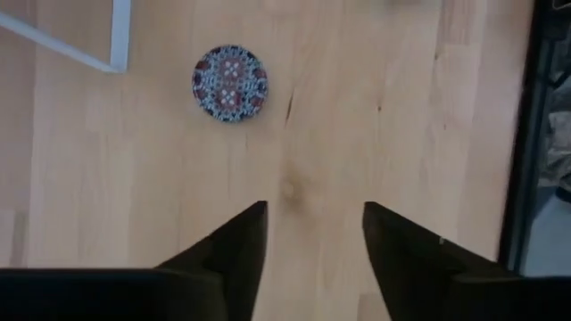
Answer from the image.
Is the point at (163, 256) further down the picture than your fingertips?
yes
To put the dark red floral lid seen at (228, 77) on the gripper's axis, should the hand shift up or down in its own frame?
up
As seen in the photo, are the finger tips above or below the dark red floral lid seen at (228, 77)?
below
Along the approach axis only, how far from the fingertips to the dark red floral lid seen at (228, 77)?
15.2 cm
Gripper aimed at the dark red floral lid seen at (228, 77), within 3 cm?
no
